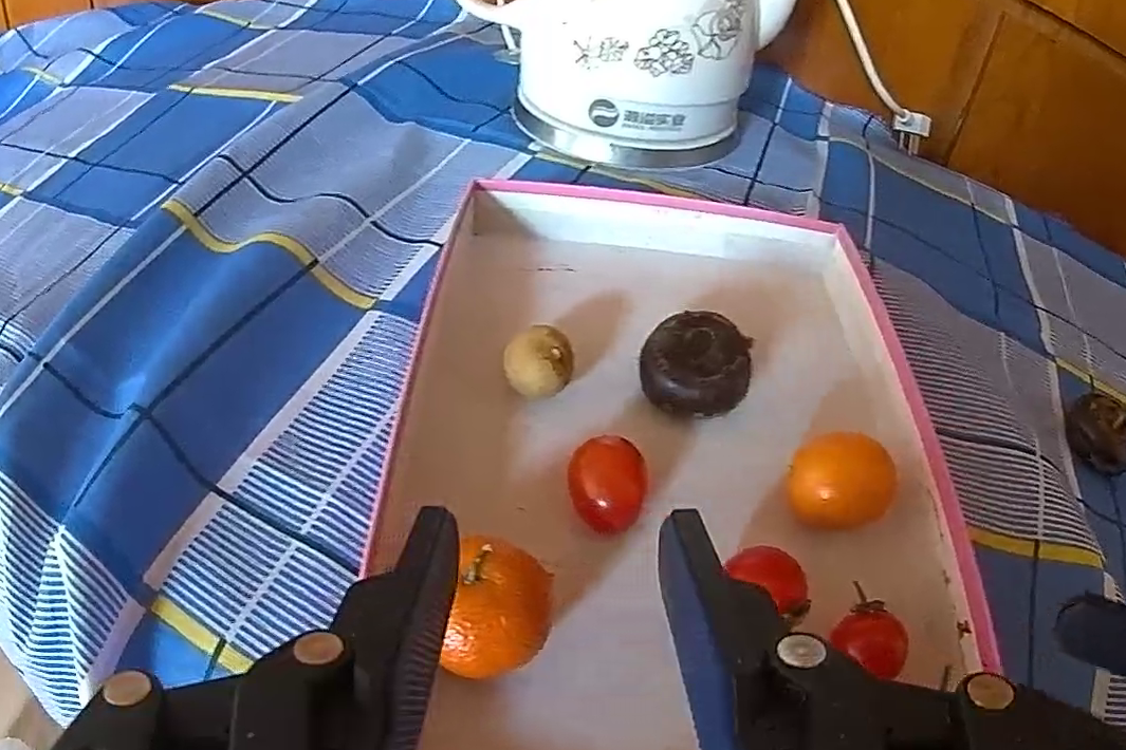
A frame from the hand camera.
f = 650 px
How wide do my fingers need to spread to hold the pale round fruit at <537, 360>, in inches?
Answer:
1.0 in.
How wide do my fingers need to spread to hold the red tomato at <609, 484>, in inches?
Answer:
1.0 in.
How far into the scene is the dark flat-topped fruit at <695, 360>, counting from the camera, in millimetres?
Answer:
234 mm.
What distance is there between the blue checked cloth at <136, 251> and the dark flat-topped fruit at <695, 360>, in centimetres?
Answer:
26.4 cm.
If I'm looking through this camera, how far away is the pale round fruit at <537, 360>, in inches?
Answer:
9.1 in.
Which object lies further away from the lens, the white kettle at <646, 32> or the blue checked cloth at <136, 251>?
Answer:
The white kettle.
